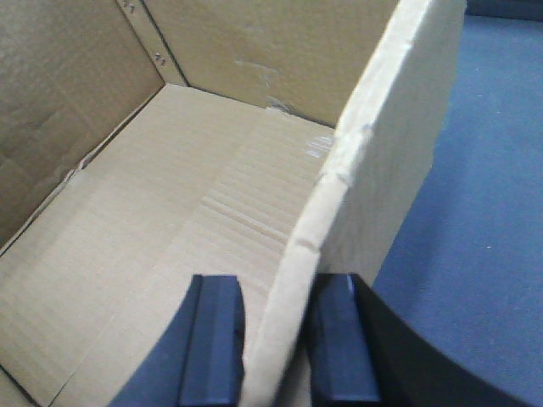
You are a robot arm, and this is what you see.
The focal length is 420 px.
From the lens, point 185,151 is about 0.376 meters away.
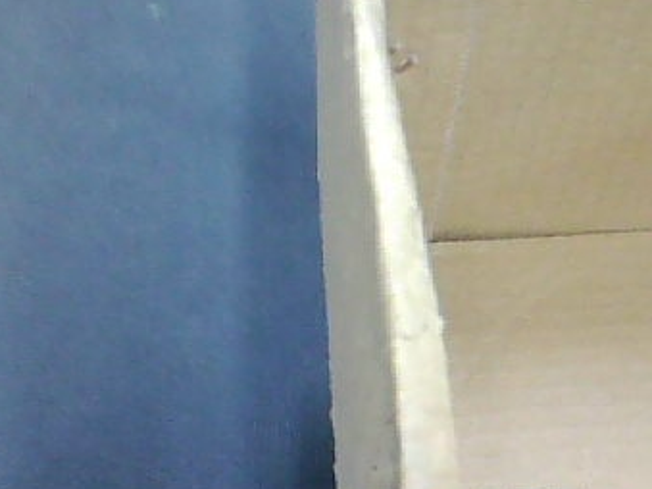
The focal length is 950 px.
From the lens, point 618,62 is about 0.290 meters away.
